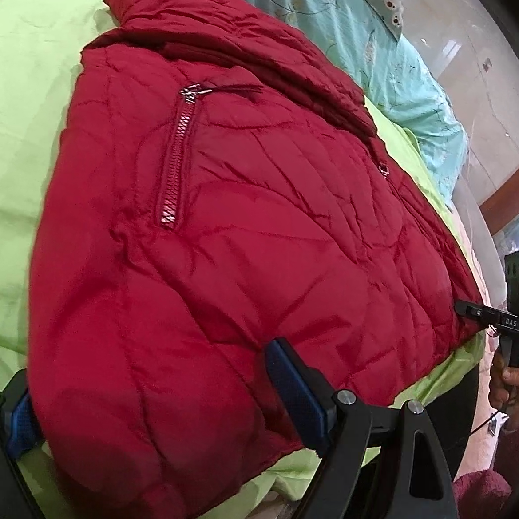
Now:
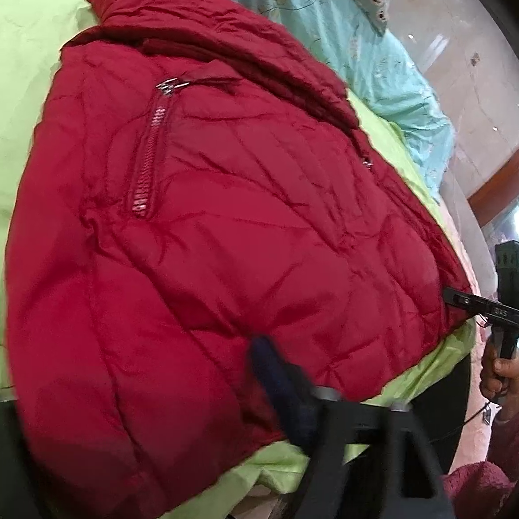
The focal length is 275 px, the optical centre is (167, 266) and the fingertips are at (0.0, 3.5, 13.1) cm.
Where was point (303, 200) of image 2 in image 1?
[324, 211]
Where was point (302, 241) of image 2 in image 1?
[325, 254]
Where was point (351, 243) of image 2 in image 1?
[369, 254]
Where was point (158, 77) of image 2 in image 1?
[181, 82]
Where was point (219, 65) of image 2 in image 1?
[241, 72]
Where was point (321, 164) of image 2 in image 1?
[340, 173]
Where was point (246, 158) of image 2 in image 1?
[270, 168]
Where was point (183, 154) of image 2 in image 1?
[209, 164]
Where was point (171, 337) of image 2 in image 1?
[198, 352]
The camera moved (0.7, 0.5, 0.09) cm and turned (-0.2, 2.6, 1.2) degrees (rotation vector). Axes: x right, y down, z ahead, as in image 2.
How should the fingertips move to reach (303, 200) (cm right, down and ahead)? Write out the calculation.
Same point in image 1: (324, 211)
Lens distortion: too large to triangulate
Estimated depth ≈ 18.0 cm
Right of the camera ≈ 9.9 cm
Down from the camera ≈ -4.8 cm
Offset = (right, down, depth) − fingertips = (9.9, -4.8, 18.0) − (0.0, 3.5, 13.1) = (9.9, -8.3, 4.9) cm
Between the fingers? no
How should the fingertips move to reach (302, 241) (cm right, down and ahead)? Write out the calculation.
Same point in image 1: (325, 254)
Lens distortion: too large to triangulate
Estimated depth ≈ 14.5 cm
Right of the camera ≈ 7.8 cm
Down from the camera ≈ -1.5 cm
Offset = (right, down, depth) − fingertips = (7.8, -1.5, 14.5) − (0.0, 3.5, 13.1) = (7.8, -5.0, 1.4) cm
Between the fingers? no
